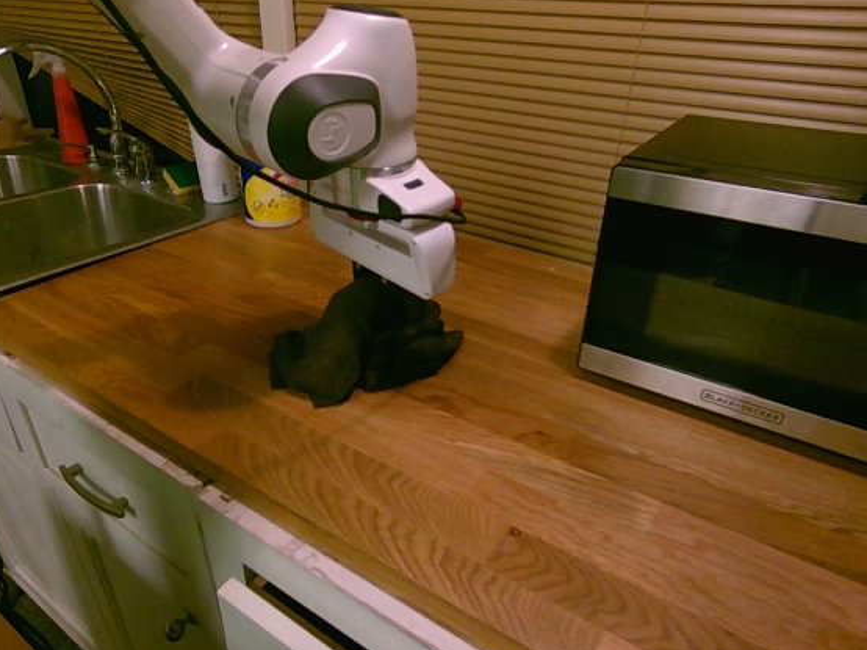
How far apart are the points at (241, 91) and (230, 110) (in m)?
0.021
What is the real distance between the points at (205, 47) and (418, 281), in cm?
28.1
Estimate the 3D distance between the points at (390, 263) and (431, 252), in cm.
6.4
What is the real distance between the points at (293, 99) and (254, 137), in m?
0.049
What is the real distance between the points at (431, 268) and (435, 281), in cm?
1.6
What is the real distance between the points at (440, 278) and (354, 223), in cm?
12.1
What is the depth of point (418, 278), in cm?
61.5
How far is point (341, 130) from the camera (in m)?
0.510
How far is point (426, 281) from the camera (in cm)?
60.5
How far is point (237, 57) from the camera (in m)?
0.537
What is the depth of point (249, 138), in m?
0.514
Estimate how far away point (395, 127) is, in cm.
56.7
